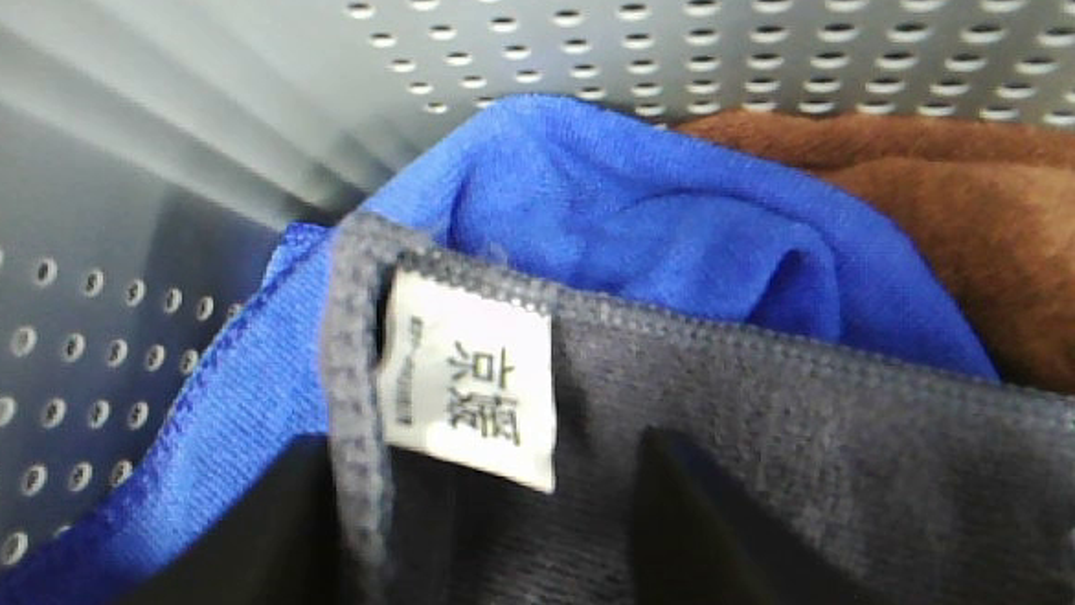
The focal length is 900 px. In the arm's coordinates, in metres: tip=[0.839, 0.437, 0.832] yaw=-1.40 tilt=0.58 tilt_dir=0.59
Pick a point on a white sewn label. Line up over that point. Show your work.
White sewn label: pixel (463, 377)
Spot straight below the gripper: (508, 487)
Error right in the image ≈ -0.003 m
Error up in the image ≈ 0.016 m
Image right, in the arm's axes = (cos(yaw), sin(yaw)) = (cos(-1.40), sin(-1.40)) = (0.170, -0.985)
Image up, in the arm's axes = (-sin(yaw), cos(yaw)) = (0.985, 0.170)
Move = error right × image right + error up × image up = -0.003 × (0.170, -0.985) + 0.016 × (0.985, 0.170) = (0.015, 0.006) m
Target = tip + move = (0.839, 0.437) + (0.015, 0.006) = (0.854, 0.443) m
Length of the move = √(0.015² + 0.006²) = 0.016 m
Lined up to begin with (within 0.02 m)? 0.016 < 0.02, so yes
